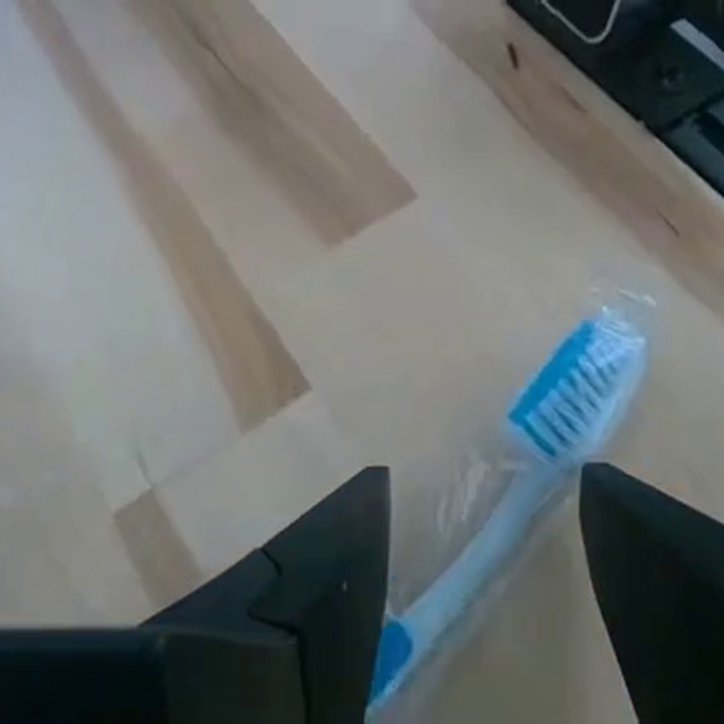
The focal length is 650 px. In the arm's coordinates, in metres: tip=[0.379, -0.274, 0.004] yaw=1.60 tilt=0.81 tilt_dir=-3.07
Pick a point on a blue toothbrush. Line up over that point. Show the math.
Blue toothbrush: pixel (560, 405)
Spot straight below the gripper: (490, 498)
Gap right in the picture ≈ 0.012 m
Gap up in the picture ≈ 0.014 m
Picture right, in the arm's axes = (cos(yaw), sin(yaw)) = (cos(1.60), sin(1.60)) = (-0.029, 1.000)
Picture up, in the arm's axes = (-sin(yaw), cos(yaw)) = (-1.000, -0.029)
Move = gap right × picture right + gap up × picture up = 0.012 × (-0.029, 1.000) + 0.014 × (-1.000, -0.029) = (-0.014, 0.012) m
New position = tip + move = (0.379, -0.274) + (-0.014, 0.012) = (0.365, -0.262) m
Length of the move = √((-0.014)² + 0.012²) = 0.018 m
Already lined up (within 0.02 m)? 0.018 < 0.02, so yes
